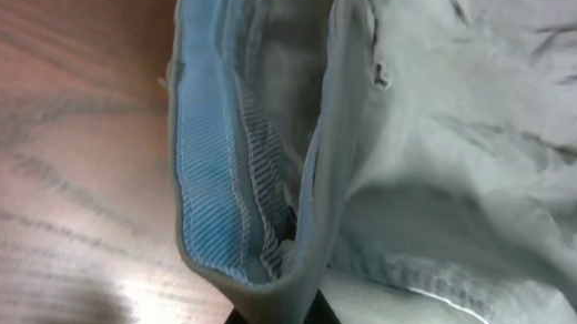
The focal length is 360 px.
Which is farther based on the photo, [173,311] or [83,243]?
[173,311]

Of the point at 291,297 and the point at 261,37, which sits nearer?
the point at 291,297

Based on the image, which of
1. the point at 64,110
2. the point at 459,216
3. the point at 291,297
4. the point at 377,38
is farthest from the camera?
the point at 459,216

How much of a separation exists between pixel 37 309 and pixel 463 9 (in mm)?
329

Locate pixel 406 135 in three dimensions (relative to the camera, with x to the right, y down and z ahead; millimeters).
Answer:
(82, -18, 251)

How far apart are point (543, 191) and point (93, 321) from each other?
0.349 metres

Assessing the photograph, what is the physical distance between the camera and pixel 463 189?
0.276 metres

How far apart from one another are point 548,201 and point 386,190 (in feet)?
0.545

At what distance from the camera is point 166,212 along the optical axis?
208 millimetres

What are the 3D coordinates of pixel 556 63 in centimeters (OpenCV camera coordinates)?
(21.8, -8.0, 29.3)

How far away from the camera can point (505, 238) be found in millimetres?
297

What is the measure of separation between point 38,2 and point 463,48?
0.875 ft

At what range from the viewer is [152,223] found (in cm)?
20.6

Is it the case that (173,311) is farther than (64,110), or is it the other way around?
(173,311)

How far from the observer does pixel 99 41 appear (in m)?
0.186

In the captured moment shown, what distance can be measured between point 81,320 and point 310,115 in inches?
6.90

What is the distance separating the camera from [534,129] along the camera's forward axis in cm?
29.7

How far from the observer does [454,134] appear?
265mm

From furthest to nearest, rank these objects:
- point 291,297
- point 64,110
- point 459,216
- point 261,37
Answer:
point 459,216 > point 261,37 > point 64,110 > point 291,297

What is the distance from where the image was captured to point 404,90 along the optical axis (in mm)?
249

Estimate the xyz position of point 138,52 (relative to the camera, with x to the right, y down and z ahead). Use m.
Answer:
(-0.082, -0.059, 0.193)

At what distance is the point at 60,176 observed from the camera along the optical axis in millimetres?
187

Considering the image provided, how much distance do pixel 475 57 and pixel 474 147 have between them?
0.067 m
